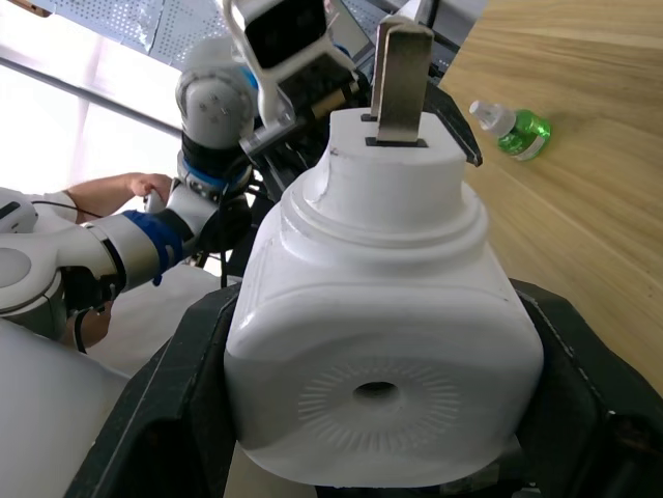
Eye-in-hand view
Which would the camera see as farther away: the small green bottle seen at <511, 129> or the surface at <322, 398>?
The small green bottle seen at <511, 129>
what is distance of the heater seen at <378, 333> to the camera
About 0.063 meters
Find the distance between the surface at <449, 257> and the camera.
About 0.066 meters
